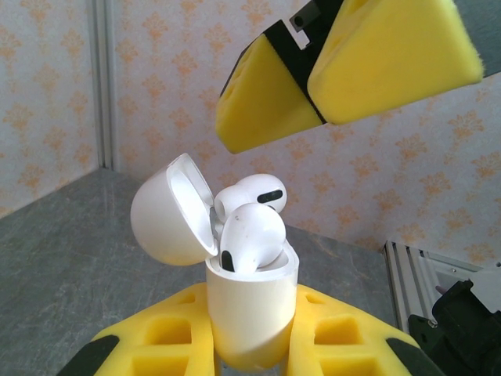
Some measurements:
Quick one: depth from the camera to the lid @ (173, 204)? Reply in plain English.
As far as I can tell, the lid @ (173, 204) is 74 millimeters from the camera.
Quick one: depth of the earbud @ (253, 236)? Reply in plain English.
As far as I can tell, the earbud @ (253, 236) is 74 millimeters from the camera.
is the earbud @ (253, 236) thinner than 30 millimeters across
yes
